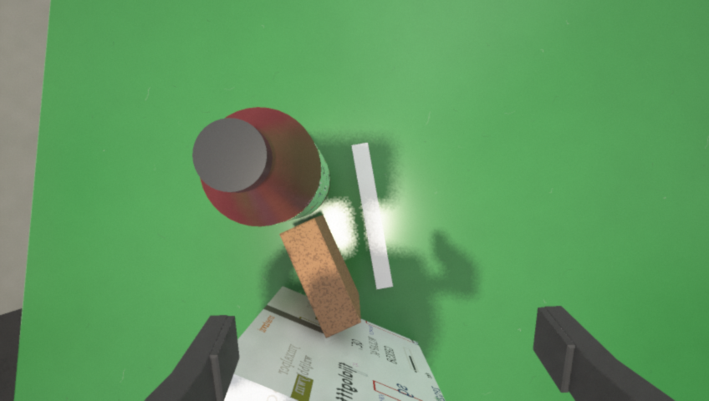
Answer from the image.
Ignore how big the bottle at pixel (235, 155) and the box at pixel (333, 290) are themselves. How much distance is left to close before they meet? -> 0.2 inches.
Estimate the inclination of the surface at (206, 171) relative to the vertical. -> 90°.
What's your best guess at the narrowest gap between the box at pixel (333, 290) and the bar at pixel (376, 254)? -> 0.6 inches.
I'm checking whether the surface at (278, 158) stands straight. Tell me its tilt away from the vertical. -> 27°.
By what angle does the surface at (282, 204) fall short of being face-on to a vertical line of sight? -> 63°.
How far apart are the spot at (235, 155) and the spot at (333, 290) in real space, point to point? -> 5.0 inches.
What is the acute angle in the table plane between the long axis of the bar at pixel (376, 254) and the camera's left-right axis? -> 80°.
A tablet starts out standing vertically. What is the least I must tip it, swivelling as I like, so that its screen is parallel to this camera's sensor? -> 89°.
